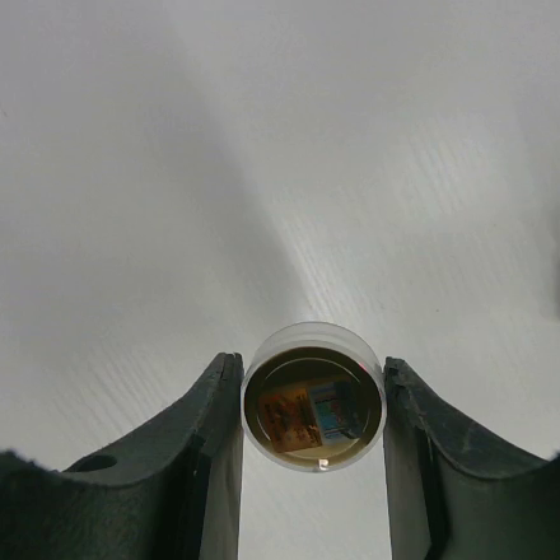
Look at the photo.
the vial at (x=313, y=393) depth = 13 cm
